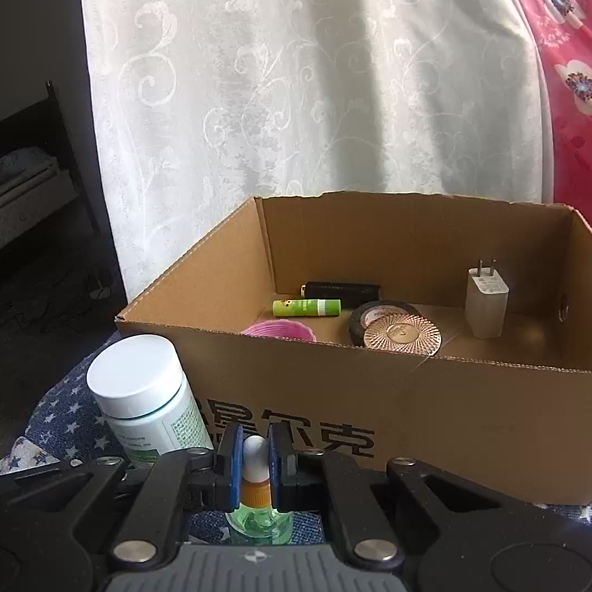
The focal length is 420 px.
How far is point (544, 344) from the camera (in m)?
0.298
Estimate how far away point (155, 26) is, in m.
0.407
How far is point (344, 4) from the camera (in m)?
0.647
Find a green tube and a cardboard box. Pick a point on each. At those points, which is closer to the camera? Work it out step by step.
Green tube: pixel (303, 307), depth ≈ 39.0 cm
Cardboard box: pixel (537, 414), depth ≈ 15.7 cm
Compare the depths: 15.7 < 39.0
Answer: cardboard box
